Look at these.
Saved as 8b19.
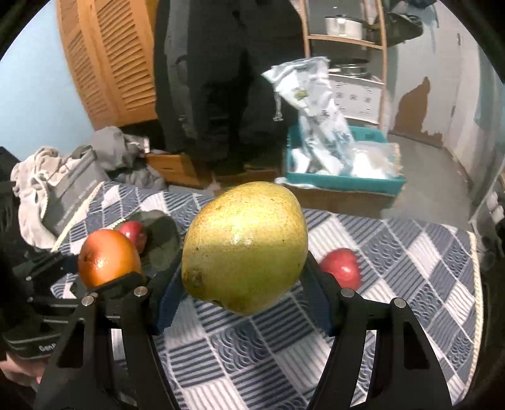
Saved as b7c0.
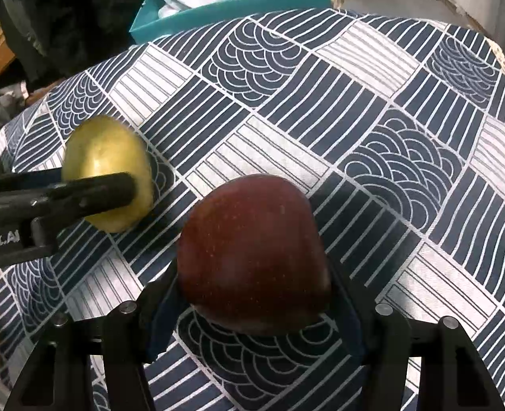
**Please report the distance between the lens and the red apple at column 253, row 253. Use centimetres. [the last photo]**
About 7.9 cm from the camera.

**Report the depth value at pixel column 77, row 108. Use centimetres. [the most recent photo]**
Roughly 21.6 cm from the viewpoint.

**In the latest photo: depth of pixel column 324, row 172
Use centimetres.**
Roughly 15.2 cm from the viewpoint.

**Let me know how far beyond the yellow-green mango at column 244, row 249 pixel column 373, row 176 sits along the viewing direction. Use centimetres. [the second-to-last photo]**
Depth difference is 36.0 cm.

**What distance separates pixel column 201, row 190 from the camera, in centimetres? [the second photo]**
About 16.6 cm.

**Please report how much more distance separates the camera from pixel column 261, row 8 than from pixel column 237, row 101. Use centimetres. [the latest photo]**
Something like 11.3 cm.

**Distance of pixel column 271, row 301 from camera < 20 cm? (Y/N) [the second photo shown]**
Y.

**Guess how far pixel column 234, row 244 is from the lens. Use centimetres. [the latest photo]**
That's 8.0 cm.

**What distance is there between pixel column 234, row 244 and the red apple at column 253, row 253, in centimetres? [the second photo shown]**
roughly 0.7 cm

